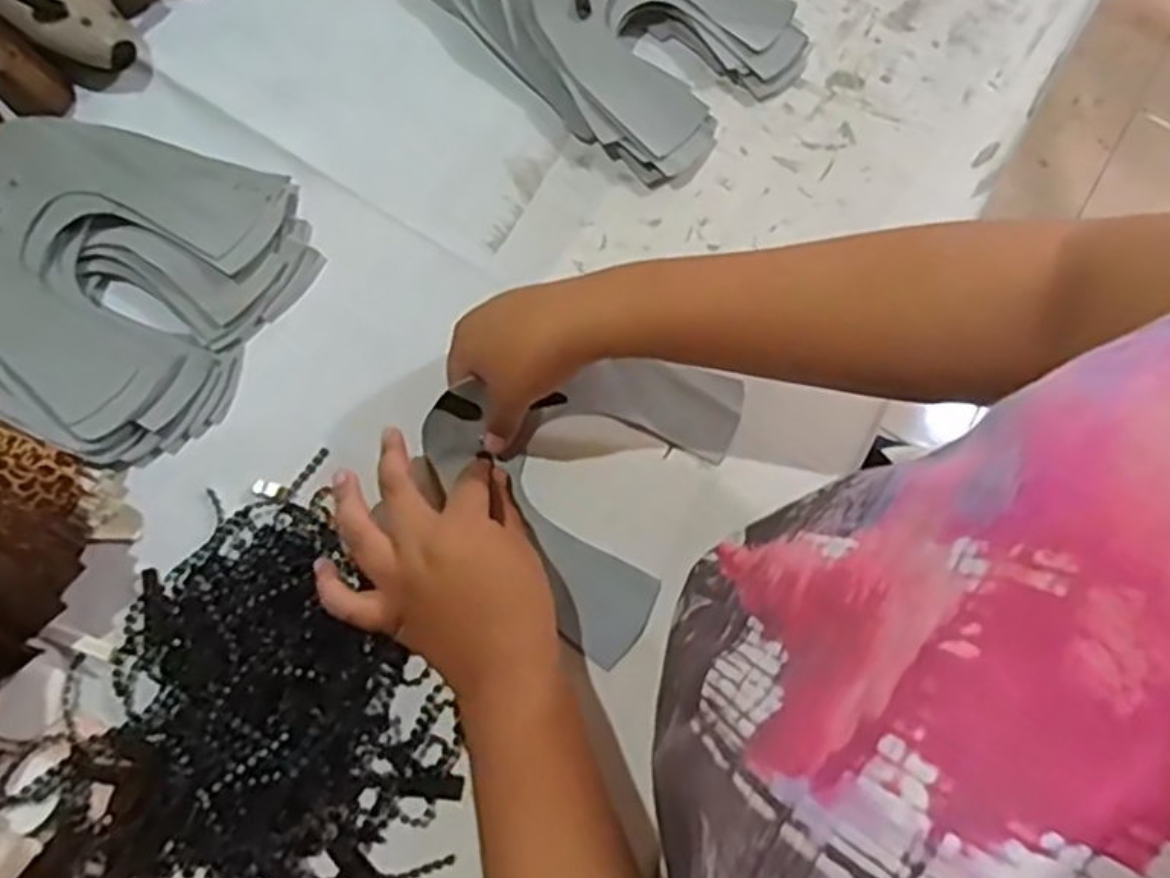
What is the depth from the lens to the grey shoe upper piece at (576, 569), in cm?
47.3
